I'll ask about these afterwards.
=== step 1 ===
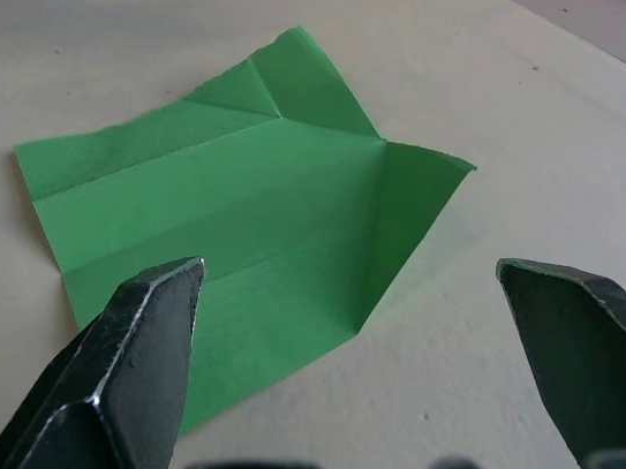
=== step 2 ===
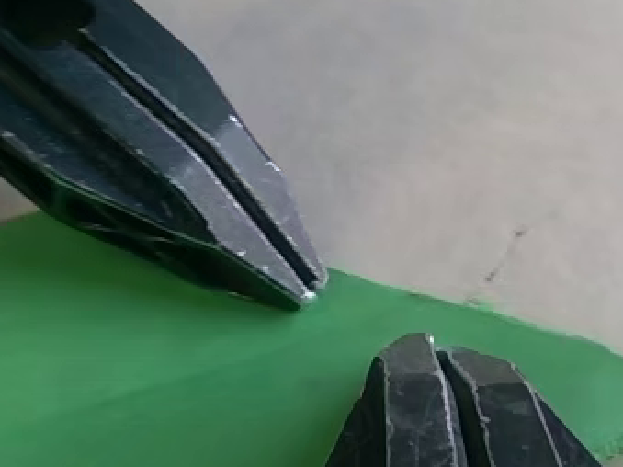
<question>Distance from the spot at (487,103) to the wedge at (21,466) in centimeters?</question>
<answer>About 10.4 centimetres.</answer>
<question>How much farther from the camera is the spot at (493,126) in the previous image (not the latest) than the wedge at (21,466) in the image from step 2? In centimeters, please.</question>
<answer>8.7 centimetres.</answer>
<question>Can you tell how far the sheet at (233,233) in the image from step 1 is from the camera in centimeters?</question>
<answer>About 16.7 centimetres.</answer>
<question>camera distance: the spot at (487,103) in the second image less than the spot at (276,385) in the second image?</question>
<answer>No.</answer>
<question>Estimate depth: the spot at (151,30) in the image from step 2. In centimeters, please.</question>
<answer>About 11.9 centimetres.</answer>
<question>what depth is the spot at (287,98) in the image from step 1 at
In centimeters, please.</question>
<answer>About 20.4 centimetres.</answer>
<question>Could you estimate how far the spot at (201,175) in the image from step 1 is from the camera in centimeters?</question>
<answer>About 18.0 centimetres.</answer>
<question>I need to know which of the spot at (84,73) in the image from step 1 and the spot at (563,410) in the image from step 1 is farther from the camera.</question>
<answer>The spot at (84,73) in the image from step 1.</answer>
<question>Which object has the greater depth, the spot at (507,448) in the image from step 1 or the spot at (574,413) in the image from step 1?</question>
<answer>The spot at (507,448) in the image from step 1.</answer>
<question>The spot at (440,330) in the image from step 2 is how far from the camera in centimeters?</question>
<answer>About 11.1 centimetres.</answer>
